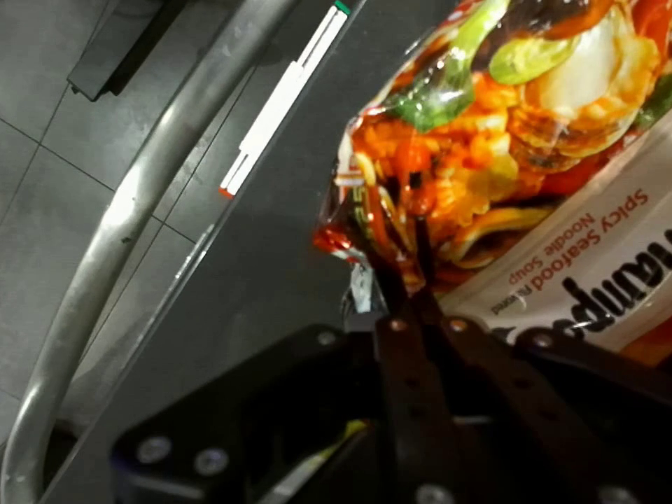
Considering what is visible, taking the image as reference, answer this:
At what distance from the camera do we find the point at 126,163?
1026mm

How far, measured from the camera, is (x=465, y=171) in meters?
0.147

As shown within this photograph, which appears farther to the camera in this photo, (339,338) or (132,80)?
(132,80)

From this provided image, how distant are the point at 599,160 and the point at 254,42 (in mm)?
194

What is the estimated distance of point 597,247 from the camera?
155mm

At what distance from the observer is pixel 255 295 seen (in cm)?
21.0

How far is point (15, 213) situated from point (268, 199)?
1.082 metres

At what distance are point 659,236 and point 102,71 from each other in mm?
1022

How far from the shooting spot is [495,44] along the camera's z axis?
142 millimetres

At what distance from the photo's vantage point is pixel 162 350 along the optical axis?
0.716ft

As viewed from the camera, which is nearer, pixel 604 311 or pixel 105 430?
pixel 604 311

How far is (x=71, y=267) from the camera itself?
3.590 feet

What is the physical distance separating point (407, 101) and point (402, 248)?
0.138 ft

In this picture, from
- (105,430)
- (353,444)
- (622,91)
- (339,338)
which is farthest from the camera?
(105,430)

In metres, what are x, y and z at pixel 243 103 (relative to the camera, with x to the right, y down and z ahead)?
(-0.180, -0.287, 0.986)

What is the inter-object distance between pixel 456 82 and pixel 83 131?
1.038 metres

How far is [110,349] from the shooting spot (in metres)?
1.155

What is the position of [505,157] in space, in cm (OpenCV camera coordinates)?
(4.7, -2.6, 14.6)

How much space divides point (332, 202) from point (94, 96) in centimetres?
94.6

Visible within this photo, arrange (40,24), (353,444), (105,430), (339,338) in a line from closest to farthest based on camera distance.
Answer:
(353,444), (339,338), (105,430), (40,24)

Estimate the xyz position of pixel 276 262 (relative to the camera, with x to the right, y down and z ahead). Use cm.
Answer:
(-2.4, 0.4, 20.6)

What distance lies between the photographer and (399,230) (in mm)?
151

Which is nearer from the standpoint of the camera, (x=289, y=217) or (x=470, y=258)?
(x=470, y=258)
